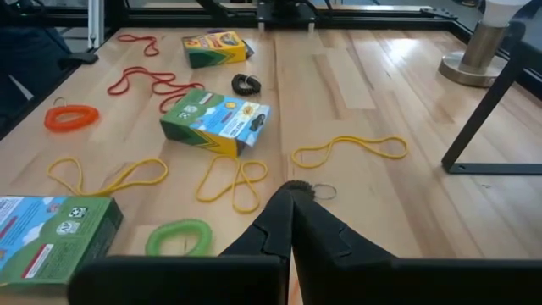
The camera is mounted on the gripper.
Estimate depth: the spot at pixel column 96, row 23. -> That's 52.1 cm.
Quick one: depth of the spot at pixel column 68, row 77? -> 43.4 cm.
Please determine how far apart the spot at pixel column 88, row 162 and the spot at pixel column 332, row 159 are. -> About 26.8 cm.
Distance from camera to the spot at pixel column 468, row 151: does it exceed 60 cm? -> No.
